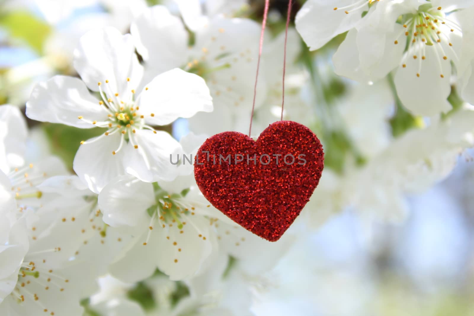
Question: Kindly provide the distance between the red glitter heart near (262, 176) and the cherry blossom flower near (119, 110).
Answer: 32 mm.

Question: Give me the depth of the red glitter heart near (262, 176).
Answer: 124 mm.

Question: How far is the cherry blossom flower near (119, 110) from me, looking through this camera?
Answer: 135 mm.

Question: need distance the white petal near (65, 103) to point (393, 148)
Answer: 80 mm.

Question: Along the viewing direction, how far away is the white petal near (65, 103)?
Answer: 130 mm.

Question: Need depth of point (393, 148) from the camera.
Answer: 167 mm.

Question: Range to point (36, 249)?
Answer: 133 mm.

